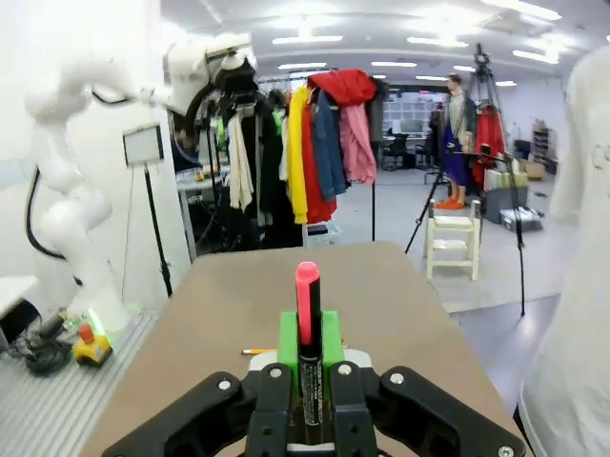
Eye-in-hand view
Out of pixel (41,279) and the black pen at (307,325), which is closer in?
The black pen at (307,325).

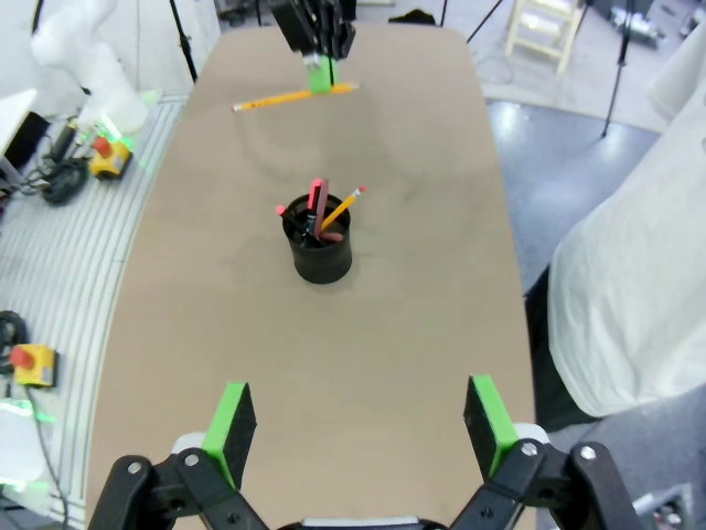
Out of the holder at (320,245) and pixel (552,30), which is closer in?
The holder at (320,245).

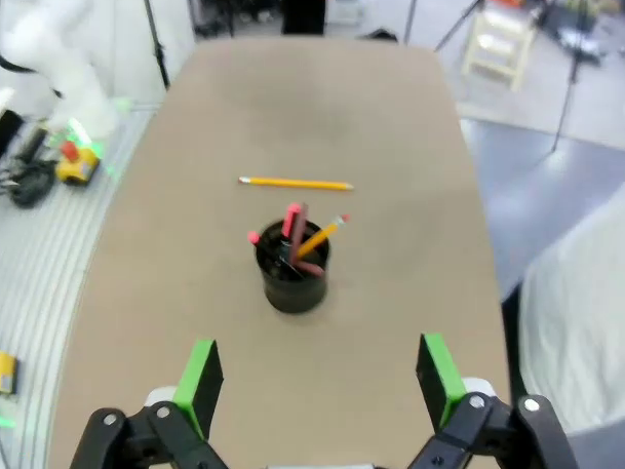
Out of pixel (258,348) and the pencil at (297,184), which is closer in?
Pixel (258,348).

